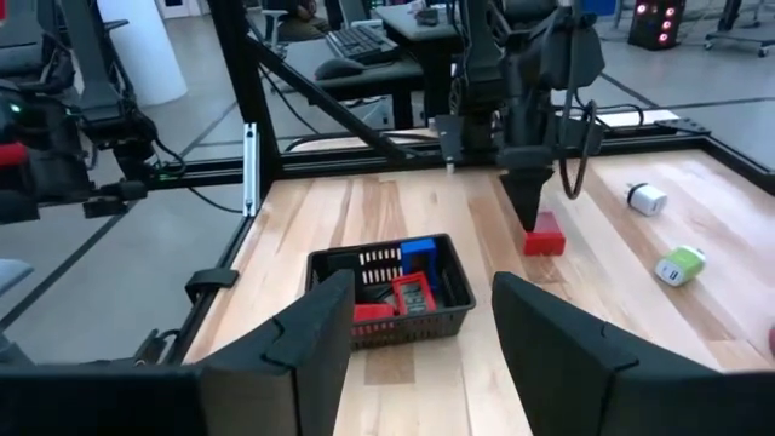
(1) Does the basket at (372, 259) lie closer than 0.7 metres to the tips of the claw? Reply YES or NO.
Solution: YES
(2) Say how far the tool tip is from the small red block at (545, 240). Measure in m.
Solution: 0.395
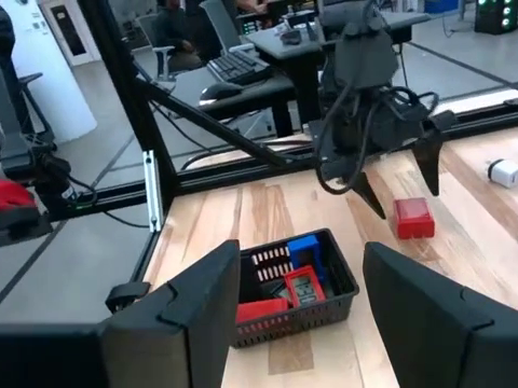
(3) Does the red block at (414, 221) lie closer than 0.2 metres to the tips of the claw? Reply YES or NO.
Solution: NO
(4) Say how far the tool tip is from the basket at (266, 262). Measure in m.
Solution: 0.335
